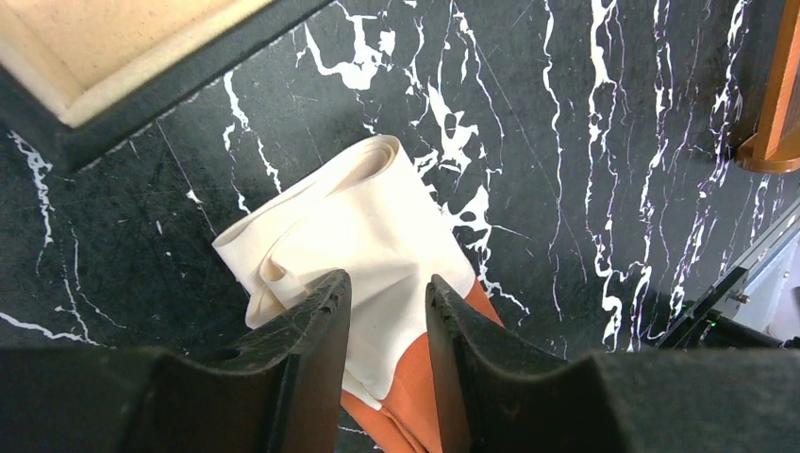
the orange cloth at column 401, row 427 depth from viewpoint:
18.1cm.
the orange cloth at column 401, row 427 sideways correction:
Right: 0.6cm.
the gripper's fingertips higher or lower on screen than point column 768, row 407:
Higher.
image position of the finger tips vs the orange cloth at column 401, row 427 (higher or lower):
Higher.
